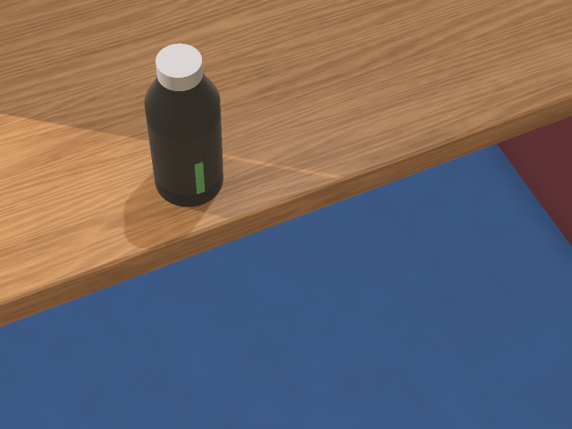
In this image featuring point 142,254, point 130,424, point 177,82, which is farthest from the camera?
point 130,424

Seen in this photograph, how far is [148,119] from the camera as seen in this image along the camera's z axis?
688 millimetres

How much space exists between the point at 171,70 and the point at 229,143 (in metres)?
0.140

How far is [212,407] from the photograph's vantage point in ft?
4.585

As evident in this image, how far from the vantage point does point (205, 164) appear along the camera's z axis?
717 millimetres

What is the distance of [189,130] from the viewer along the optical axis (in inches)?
26.75

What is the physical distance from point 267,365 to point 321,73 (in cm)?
69.1

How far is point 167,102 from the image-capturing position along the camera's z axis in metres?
0.670

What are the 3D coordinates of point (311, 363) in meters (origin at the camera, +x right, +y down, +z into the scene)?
(0.036, 0.210, 1.439)

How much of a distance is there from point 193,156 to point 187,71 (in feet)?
0.235

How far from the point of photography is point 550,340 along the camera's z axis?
1469 millimetres

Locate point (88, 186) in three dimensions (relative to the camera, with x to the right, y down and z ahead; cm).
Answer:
(-14.7, -2.1, 76.0)

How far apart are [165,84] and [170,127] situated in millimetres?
32

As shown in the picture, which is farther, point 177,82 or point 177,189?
point 177,189

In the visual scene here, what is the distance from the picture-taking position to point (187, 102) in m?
0.669

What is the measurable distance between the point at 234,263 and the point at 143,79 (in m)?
0.732

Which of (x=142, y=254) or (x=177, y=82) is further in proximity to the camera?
(x=142, y=254)

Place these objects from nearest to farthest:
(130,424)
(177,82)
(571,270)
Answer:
(177,82) → (130,424) → (571,270)

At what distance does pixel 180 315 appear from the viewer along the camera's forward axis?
58.12 inches

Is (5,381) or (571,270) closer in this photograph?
(5,381)

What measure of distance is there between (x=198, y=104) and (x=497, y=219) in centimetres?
99.6

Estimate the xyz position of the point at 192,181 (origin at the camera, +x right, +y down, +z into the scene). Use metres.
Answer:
(-0.067, -0.023, 0.727)

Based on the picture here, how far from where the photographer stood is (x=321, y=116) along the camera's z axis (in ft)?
2.638
